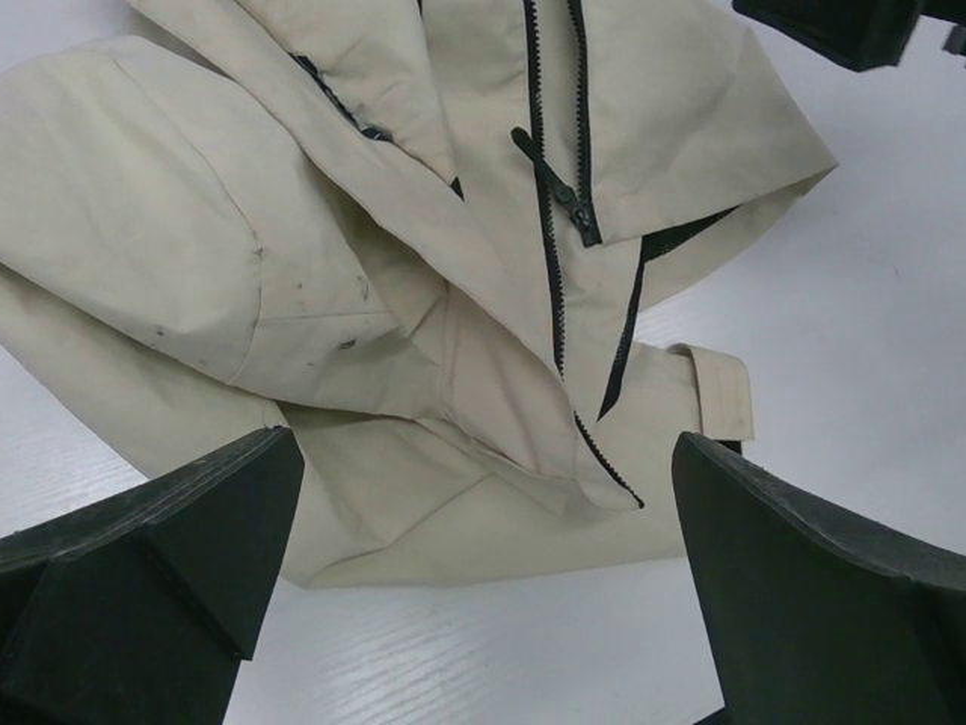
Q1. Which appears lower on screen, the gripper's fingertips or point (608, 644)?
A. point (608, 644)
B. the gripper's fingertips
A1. A. point (608, 644)

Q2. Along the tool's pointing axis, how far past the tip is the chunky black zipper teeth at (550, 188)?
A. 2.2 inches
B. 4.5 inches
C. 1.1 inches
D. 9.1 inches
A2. D. 9.1 inches

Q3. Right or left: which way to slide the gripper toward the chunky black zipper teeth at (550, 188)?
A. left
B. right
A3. B. right

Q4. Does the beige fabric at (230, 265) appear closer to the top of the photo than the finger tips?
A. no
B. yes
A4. B. yes

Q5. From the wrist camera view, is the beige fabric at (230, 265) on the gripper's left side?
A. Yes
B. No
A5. A. Yes

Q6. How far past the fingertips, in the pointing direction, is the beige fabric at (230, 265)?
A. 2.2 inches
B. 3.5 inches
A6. B. 3.5 inches

